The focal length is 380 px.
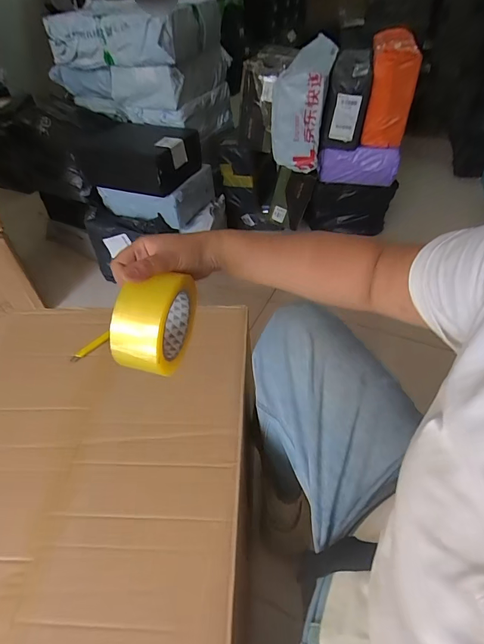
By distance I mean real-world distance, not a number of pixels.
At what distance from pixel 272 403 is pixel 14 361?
52.2 centimetres

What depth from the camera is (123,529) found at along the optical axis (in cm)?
51.8

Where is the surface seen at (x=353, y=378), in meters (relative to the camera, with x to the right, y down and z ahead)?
(0.149, 0.075, 0.502)

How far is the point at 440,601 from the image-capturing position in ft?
0.68

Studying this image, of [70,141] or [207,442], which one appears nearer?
[207,442]

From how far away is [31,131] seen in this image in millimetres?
1327

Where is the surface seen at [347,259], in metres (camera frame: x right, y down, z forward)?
(0.124, -0.074, 0.441)

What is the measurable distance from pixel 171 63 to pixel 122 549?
1287 millimetres

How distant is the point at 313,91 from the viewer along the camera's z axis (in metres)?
1.13

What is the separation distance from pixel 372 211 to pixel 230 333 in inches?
39.92

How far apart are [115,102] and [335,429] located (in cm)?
144.2

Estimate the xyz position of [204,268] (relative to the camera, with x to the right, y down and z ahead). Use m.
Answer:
(-0.044, -0.062, 0.436)

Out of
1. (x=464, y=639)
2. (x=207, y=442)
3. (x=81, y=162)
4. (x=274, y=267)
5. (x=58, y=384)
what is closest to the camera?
(x=464, y=639)

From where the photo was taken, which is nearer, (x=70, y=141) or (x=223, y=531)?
(x=223, y=531)

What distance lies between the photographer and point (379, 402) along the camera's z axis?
0.49 metres

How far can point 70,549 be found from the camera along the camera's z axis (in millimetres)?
503

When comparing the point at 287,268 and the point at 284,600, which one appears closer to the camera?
the point at 287,268

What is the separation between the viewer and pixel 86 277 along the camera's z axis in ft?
5.41

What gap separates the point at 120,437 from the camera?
616 millimetres

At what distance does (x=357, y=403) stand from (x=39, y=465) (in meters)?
0.49

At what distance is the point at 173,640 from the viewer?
0.43 m

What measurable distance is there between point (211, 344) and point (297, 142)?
0.84 metres

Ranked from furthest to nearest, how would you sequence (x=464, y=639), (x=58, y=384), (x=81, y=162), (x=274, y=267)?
1. (x=81, y=162)
2. (x=58, y=384)
3. (x=274, y=267)
4. (x=464, y=639)
